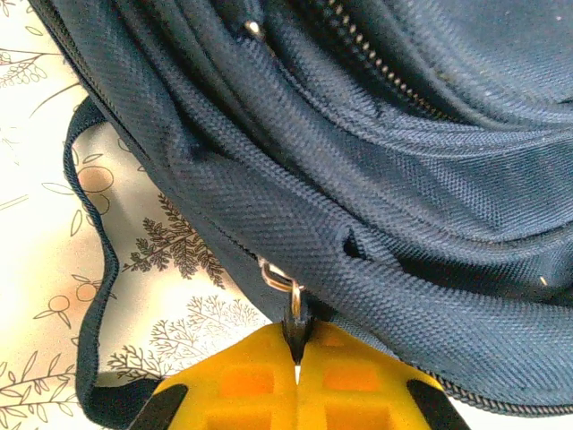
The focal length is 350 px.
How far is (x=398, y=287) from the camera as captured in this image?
0.229 ft

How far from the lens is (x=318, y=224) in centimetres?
7.0

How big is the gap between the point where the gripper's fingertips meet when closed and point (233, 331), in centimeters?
6.3

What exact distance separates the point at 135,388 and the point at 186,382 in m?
0.082

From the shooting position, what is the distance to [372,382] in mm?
66

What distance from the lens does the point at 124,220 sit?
0.454ft

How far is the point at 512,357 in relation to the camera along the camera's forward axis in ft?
0.234

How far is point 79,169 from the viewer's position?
0.134m

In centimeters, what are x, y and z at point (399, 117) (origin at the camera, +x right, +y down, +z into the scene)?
(2.7, -2.4, 8.5)

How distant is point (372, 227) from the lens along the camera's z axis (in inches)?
3.05

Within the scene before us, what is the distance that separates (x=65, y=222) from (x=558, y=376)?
155 millimetres

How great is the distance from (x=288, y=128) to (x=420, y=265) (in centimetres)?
4.5

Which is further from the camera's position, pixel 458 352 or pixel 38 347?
pixel 38 347

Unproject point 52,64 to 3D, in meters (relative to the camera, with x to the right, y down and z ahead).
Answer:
(-0.094, -0.060, 0.137)

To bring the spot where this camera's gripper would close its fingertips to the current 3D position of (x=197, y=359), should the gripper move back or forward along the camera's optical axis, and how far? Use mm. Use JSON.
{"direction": "forward", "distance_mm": 47}

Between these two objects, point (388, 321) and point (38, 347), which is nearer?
point (388, 321)

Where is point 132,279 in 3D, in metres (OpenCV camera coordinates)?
(-0.062, 0.025, 0.136)

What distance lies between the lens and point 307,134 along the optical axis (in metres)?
0.073

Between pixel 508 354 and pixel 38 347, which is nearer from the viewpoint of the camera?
pixel 508 354

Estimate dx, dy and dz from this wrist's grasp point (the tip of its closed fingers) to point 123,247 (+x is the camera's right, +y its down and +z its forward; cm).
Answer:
(-6.7, -2.2, 4.3)

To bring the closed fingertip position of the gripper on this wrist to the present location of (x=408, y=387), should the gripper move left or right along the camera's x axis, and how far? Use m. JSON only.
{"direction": "right", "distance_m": 0.019}

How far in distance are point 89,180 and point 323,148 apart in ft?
0.345

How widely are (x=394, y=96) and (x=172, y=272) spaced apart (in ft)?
0.354

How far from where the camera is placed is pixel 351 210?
0.076m

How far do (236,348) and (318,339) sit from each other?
0.019 meters
